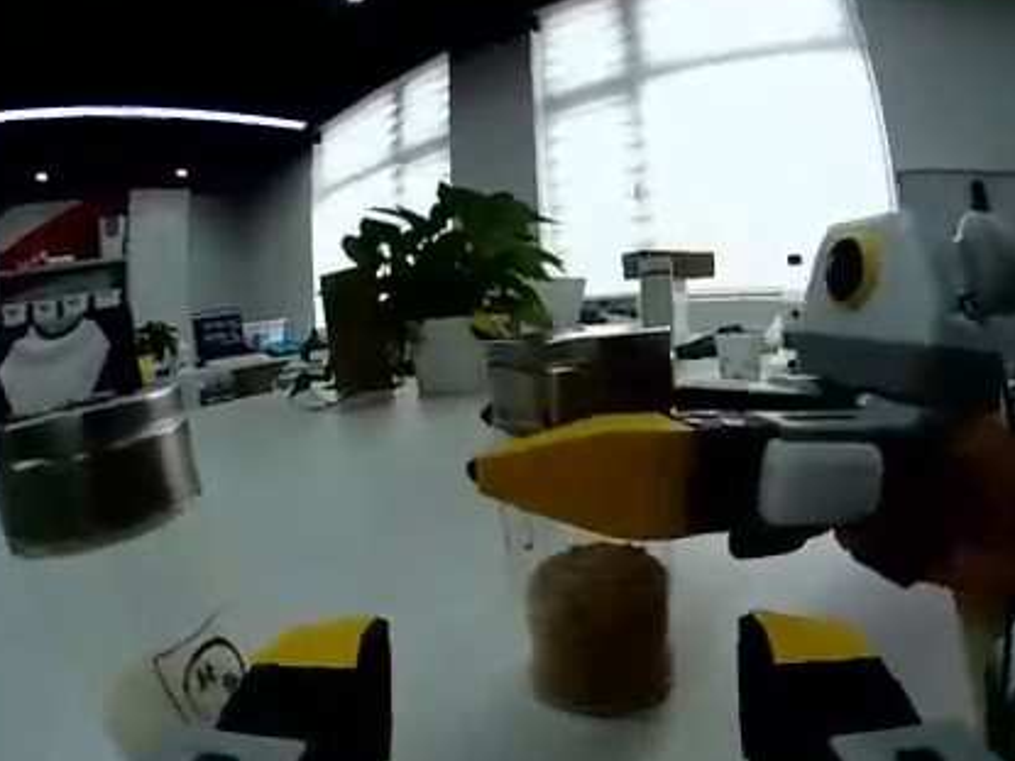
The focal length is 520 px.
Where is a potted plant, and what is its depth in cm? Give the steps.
Location: (458, 270)
Endpoints: (382, 321), (542, 248)
Size in pixels = √((542 - 382)² + (321 - 248)²) = 176 px
True size ≈ 30.2 cm
Depth = focal length · true size / size in pixels = 520 · 30.2 / 176 = 89.2 cm
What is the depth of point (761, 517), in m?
0.114
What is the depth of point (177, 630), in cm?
7.2
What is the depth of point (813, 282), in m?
0.181
